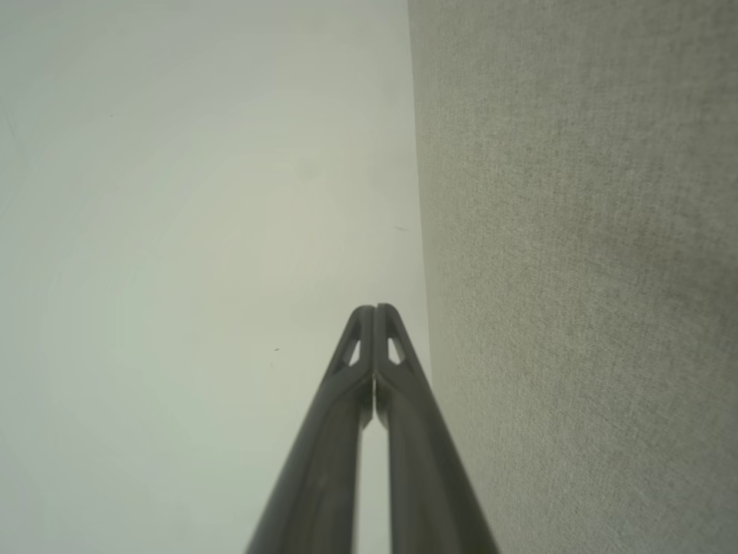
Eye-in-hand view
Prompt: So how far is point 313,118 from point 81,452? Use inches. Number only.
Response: 29.8

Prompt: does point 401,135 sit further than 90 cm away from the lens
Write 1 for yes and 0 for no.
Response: 0

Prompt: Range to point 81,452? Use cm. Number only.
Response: 72.3

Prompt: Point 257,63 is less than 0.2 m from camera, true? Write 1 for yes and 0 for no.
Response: 0

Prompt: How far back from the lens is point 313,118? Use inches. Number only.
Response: 20.3

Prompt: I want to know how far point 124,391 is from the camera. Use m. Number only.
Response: 0.682

